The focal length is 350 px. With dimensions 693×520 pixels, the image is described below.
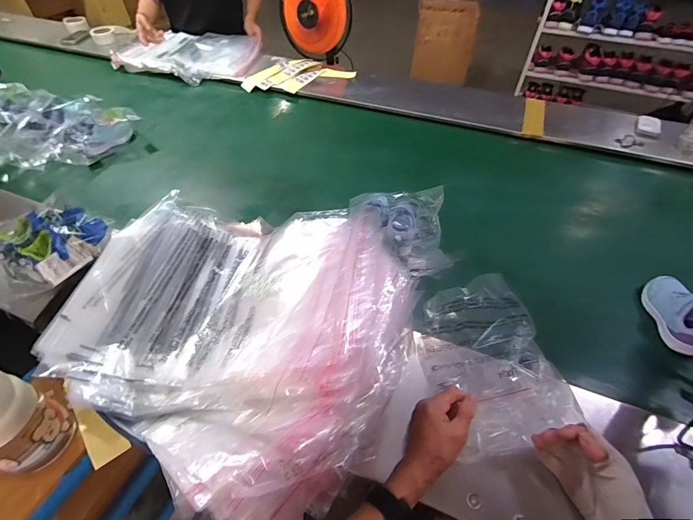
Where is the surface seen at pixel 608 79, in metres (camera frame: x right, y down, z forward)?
(1.452, -1.001, 1.933)

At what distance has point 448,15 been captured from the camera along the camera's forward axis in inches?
85.70

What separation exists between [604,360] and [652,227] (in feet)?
1.550

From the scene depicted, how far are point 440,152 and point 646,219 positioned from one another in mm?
551

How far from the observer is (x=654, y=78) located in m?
1.779

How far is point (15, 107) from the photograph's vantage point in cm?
100.1

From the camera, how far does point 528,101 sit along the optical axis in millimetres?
1106

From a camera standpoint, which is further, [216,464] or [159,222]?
[159,222]

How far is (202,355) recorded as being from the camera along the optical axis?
1.491 ft

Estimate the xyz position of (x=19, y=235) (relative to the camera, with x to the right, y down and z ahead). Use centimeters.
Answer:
(-60.9, -4.6, 64.9)

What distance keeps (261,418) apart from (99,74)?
1.516m

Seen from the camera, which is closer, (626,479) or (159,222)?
(626,479)

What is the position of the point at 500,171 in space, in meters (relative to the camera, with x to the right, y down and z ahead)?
(0.452, -0.260, 1.021)

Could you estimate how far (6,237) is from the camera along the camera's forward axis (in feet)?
2.152

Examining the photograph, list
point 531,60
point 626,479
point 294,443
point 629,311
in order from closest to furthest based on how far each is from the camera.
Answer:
point 294,443 → point 626,479 → point 629,311 → point 531,60

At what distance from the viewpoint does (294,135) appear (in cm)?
113.7

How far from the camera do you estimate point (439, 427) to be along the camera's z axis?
17.48 inches

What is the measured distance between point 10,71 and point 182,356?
1.610m

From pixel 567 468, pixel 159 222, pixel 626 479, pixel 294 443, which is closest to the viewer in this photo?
pixel 294 443

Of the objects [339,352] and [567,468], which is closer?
[339,352]

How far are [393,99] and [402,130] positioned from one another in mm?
137

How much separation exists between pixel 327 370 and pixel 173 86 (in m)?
1.279

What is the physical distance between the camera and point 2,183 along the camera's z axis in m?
0.910
